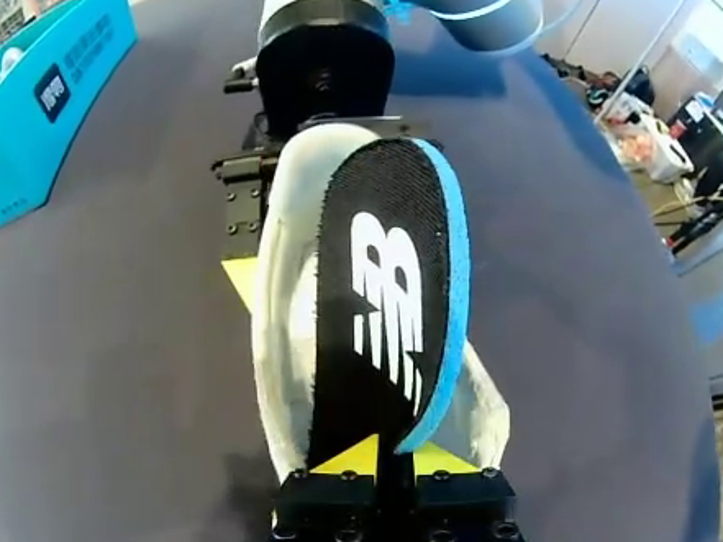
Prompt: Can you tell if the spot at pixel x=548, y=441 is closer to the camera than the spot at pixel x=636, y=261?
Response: Yes

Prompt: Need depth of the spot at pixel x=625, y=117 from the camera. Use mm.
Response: 1583

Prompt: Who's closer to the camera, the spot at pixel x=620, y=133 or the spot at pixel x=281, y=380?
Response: spot at pixel x=281, y=380

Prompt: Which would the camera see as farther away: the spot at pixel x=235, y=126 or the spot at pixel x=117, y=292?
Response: spot at pixel x=235, y=126

